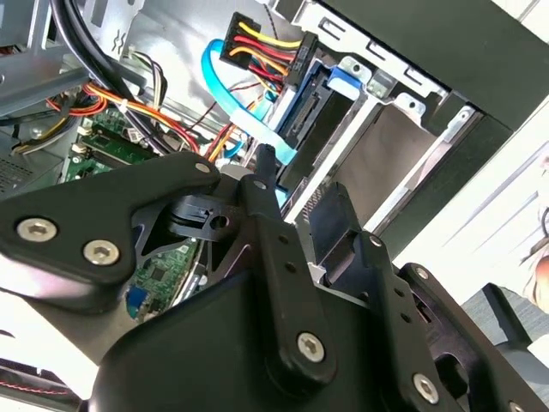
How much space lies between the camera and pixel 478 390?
0.278ft

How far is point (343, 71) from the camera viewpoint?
0.173 meters

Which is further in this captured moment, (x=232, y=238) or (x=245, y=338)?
(x=232, y=238)

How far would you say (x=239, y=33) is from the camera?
0.168 meters

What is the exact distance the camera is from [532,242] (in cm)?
41.4

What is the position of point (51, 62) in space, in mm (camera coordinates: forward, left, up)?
(239, 158, 101)

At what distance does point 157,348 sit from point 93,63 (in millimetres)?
224

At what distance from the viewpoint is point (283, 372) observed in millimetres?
60

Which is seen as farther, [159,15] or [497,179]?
[497,179]

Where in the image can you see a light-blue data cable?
(225, 95)

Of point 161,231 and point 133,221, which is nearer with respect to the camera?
point 133,221

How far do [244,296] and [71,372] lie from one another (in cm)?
3.6

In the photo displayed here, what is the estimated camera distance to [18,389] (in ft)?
1.019

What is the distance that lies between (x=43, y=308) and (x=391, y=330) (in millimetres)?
73

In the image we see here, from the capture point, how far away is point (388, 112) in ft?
0.984

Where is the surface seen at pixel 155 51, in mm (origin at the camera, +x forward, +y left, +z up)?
(316, 111, 143)

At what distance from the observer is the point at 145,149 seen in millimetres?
338

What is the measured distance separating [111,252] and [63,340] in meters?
0.017
